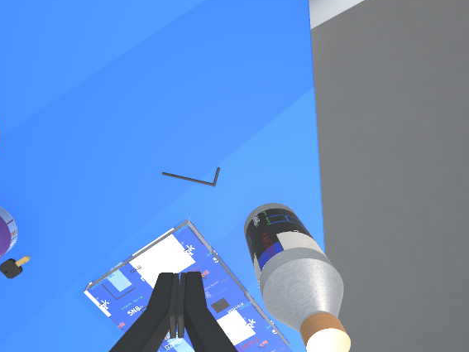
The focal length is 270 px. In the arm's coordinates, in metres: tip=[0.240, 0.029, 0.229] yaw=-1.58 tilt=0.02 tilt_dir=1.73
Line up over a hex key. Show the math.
Hex key: at (193, 180)
Going straight down, the gripper lands at: (195, 157)
Error right in the image: about -0.002 m
Error up in the image: about -0.026 m
Image right, in the arm's axes = (cos(yaw), sin(yaw)) = (cos(-1.58), sin(-1.58)) = (-0.009, -1.000)
Image up, in the arm's axes = (-sin(yaw), cos(yaw)) = (1.000, -0.009)
Move = error right * image right + error up * image up = -0.002 * (-0.009, -1.000) + (-0.026) * (1.000, -0.009) = (-0.026, 0.002) m
New position = tip + move = (0.240, 0.029) + (-0.026, 0.002) = (0.214, 0.031) m
Distance to move = sqrt((-0.026)^2 + 0.002^2) = 0.026 m
Already lined up (within 0.02 m)? 0.026 >= 0.02, so no
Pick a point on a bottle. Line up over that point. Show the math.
Bottle: at (297, 279)
Going straight down, the gripper lands at: (195, 157)
Error right in the image: about 0.082 m
Error up in the image: about -0.069 m
Image right, in the arm's axes = (cos(yaw), sin(yaw)) = (cos(-1.58), sin(-1.58)) = (-0.009, -1.000)
Image up, in the arm's axes = (-sin(yaw), cos(yaw)) = (1.000, -0.009)
Move = error right * image right + error up * image up = 0.082 * (-0.009, -1.000) + (-0.069) * (1.000, -0.009) = (-0.070, -0.081) m
New position = tip + move = (0.240, 0.029) + (-0.070, -0.081) = (0.170, -0.052) m
Distance to move = sqrt((-0.070)^2 + (-0.081)^2) = 0.107 m
Already lined up (within 0.02 m)? 0.107 >= 0.02, so no
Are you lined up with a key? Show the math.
Key: at (13, 267)
Going straight down, the gripper lands at: (195, 157)
Error right in the image: about -0.239 m
Error up in the image: about -0.137 m
Image right, in the arm's axes = (cos(yaw), sin(yaw)) = (cos(-1.58), sin(-1.58)) = (-0.009, -1.000)
Image up, in the arm's axes = (-sin(yaw), cos(yaw)) = (1.000, -0.009)
Move = error right * image right + error up * image up = -0.239 * (-0.009, -1.000) + (-0.137) * (1.000, -0.009) = (-0.135, 0.240) m
New position = tip + move = (0.240, 0.029) + (-0.135, 0.240) = (0.105, 0.269) m
Distance to move = sqrt((-0.135)^2 + 0.240^2) = 0.275 m
Lined up (within 0.02 m)? 0.275 >= 0.02, so no
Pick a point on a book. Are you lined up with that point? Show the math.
Book: at (221, 290)
Going straight down, the gripper lands at: (195, 157)
Error right in the image: about 0.028 m
Error up in the image: about -0.171 m
Image right, in the arm's axes = (cos(yaw), sin(yaw)) = (cos(-1.58), sin(-1.58)) = (-0.009, -1.000)
Image up, in the arm's axes = (-sin(yaw), cos(yaw)) = (1.000, -0.009)
Move = error right * image right + error up * image up = 0.028 * (-0.009, -1.000) + (-0.171) * (1.000, -0.009) = (-0.171, -0.026) m
New position = tip + move = (0.240, 0.029) + (-0.171, -0.026) = (0.069, 0.003) m
Distance to move = sqrt((-0.171)^2 + (-0.026)^2) = 0.173 m
Lined up (within 0.02 m)? 0.173 >= 0.02, so no
